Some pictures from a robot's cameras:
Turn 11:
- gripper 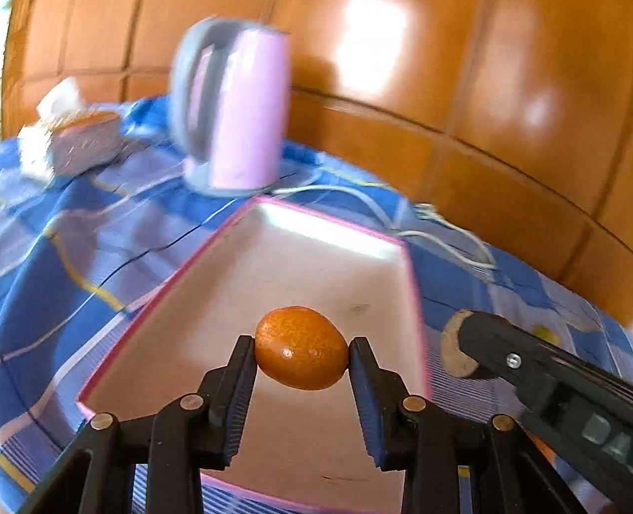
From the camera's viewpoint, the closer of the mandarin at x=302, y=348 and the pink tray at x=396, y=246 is the mandarin.
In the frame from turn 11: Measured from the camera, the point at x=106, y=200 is 335 millimeters away.
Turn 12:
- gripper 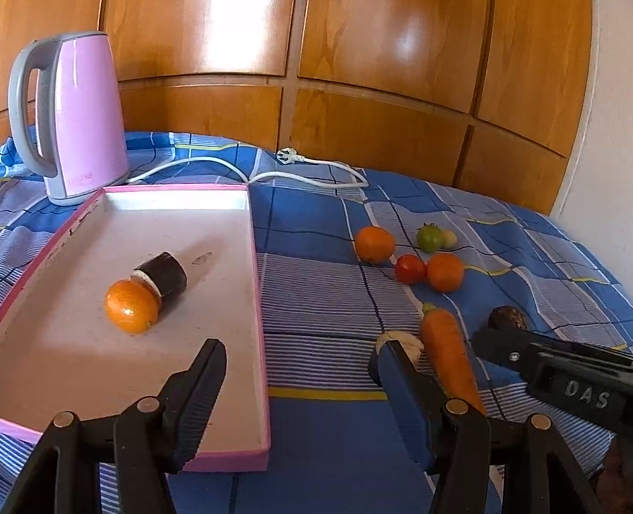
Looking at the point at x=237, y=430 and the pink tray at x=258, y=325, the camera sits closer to the point at x=237, y=430.
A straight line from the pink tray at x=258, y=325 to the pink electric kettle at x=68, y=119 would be 365 millimeters long.
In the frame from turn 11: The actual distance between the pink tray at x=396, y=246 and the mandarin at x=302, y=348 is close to 263 millimeters.
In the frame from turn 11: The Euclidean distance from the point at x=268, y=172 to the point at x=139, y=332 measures 308 millimeters.
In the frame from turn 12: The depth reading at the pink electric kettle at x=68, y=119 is 262 millimeters.
